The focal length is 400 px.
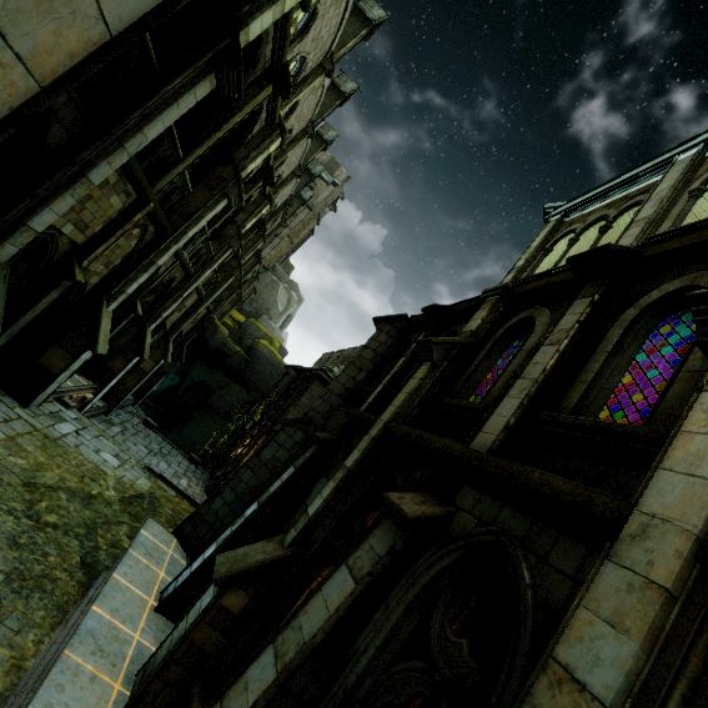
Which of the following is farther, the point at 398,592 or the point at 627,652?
the point at 398,592

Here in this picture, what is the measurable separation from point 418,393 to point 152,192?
848 cm

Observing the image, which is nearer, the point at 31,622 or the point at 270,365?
the point at 31,622

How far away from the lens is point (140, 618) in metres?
7.50

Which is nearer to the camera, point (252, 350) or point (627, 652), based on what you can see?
point (627, 652)

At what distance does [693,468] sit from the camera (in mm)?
2524

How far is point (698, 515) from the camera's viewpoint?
2331mm

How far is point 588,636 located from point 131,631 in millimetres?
7742

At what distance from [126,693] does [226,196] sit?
1289cm

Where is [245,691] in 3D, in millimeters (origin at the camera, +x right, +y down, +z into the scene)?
(-1092, 3350, 4095)

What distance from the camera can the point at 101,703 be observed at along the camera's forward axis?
5.58m

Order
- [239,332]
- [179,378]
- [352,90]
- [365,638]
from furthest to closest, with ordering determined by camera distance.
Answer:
[239,332], [179,378], [352,90], [365,638]

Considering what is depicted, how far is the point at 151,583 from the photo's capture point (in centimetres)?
863

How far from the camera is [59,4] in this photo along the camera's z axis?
6.73 feet

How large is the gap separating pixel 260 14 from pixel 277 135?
6078mm

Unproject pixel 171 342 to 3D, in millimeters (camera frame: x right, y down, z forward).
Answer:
(-11165, -745, 24238)

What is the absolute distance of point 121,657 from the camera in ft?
21.2

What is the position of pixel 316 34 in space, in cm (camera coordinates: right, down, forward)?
(-179, -1498, 1814)

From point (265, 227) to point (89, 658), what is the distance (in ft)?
67.2

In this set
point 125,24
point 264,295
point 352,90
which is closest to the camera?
point 125,24

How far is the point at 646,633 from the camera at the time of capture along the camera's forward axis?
2.15 metres

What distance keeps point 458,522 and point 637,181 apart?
10140 millimetres

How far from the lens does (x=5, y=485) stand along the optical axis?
8.29m
